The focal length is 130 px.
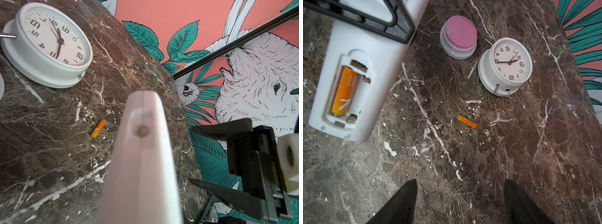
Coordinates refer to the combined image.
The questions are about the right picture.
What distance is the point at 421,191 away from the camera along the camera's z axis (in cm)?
22.4

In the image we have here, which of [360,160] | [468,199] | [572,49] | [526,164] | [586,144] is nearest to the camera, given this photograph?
[360,160]

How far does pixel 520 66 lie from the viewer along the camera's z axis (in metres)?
0.28

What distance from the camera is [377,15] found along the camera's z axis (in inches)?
3.65

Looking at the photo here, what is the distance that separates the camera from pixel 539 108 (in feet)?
1.04

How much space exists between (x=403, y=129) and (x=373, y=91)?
0.14 meters

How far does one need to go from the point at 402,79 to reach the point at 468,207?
26.7 cm

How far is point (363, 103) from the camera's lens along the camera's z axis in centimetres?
11.7

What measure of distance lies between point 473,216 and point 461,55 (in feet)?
1.02

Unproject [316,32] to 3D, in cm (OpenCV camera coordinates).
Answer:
(-24.3, -13.3, 24.4)

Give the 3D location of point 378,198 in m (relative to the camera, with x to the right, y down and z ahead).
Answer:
(-0.120, 0.134, 0.209)

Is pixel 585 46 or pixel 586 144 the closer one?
pixel 586 144

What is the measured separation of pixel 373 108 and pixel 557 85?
1.461 ft

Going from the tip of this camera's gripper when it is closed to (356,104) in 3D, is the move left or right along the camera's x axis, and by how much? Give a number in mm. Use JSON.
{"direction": "left", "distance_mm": 92}

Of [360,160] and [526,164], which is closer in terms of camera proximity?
[360,160]

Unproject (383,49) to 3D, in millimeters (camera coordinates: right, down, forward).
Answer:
(-54, -46, 104)

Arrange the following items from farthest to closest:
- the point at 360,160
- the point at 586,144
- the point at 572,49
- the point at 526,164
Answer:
the point at 572,49, the point at 586,144, the point at 526,164, the point at 360,160

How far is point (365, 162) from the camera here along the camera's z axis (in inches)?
8.52

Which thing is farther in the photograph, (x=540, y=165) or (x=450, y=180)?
(x=540, y=165)

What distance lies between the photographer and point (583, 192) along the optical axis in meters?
0.30

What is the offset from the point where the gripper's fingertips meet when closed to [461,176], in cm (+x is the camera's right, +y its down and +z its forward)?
(1.3, 6.7, 15.0)

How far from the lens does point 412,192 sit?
8.7 centimetres

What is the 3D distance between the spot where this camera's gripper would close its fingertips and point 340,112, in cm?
11.9

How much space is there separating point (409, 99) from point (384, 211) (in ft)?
0.68

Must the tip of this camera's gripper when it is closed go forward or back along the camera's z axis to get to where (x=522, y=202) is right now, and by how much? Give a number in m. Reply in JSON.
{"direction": "back", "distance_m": 0.028}

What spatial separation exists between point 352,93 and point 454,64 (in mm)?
216

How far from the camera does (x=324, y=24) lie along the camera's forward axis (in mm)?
250
